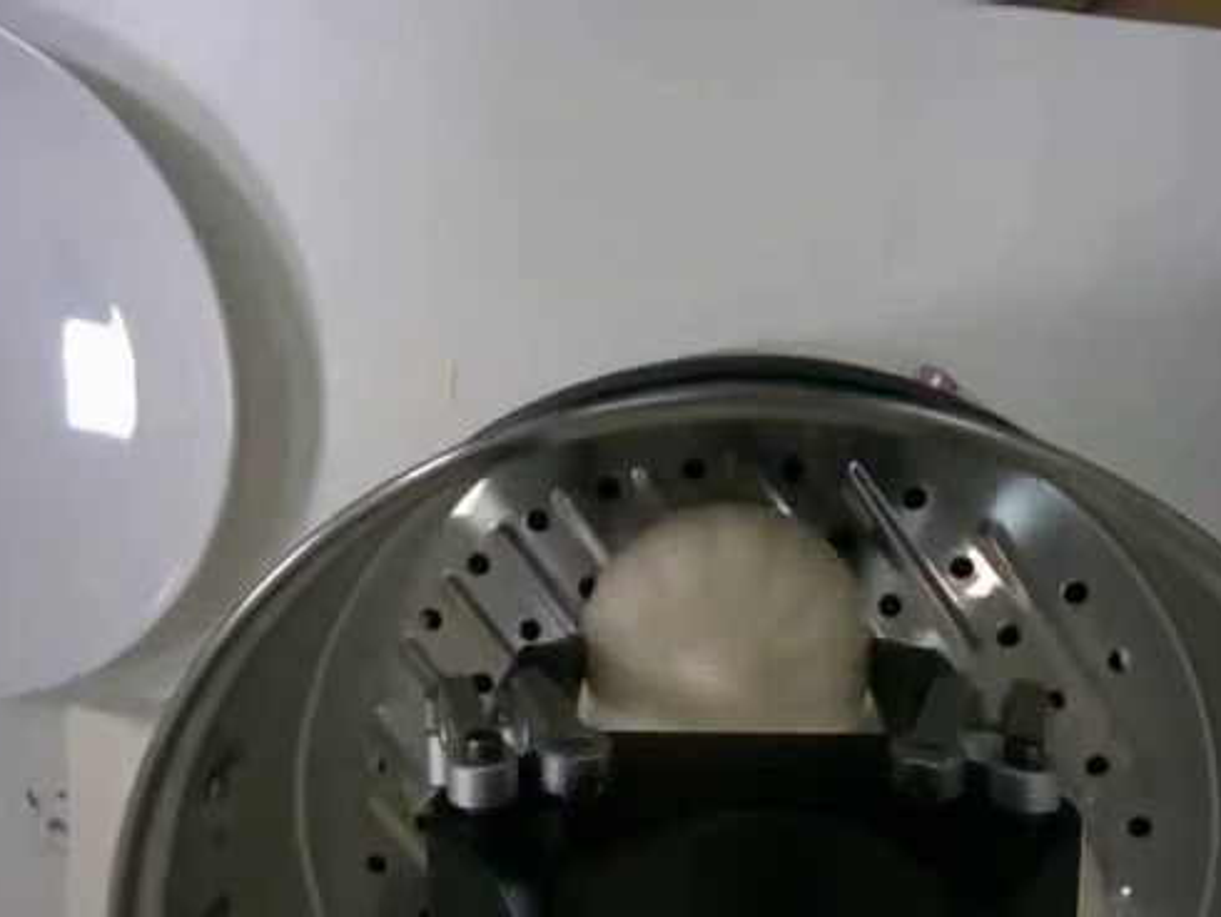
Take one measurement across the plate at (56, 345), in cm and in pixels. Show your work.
Physical size ≈ 28.5 cm
Edges: (57, 66), (57, 684)
Size in pixels = 684 − 66 = 618 px
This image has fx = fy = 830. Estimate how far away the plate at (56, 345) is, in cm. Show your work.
Depth = focal length × physical size ÷ size in pixels = 830 × 28.5 ÷ 618 = 38.3 cm
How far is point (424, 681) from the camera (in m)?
0.252
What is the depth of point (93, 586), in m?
0.398
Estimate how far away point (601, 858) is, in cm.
13.2
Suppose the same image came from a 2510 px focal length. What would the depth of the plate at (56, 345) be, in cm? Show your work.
Depth = focal length × physical size ÷ size in pixels = 2510 × 28.5 ÷ 618 = 115.8 cm
